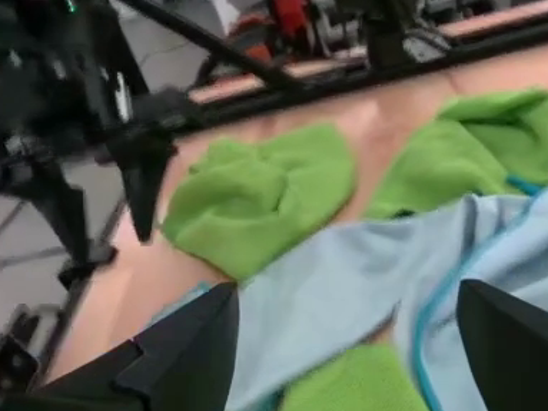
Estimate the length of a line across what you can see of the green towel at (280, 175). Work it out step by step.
Real size ~ 21.8 cm
Opposite edges: (178, 247), (340, 133)
Size in pixels = sqrt((340 - 178)**2 + (247 - 133)**2) = 198 px
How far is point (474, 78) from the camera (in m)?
0.59
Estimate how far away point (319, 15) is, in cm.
243.6
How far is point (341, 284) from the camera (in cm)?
33.3
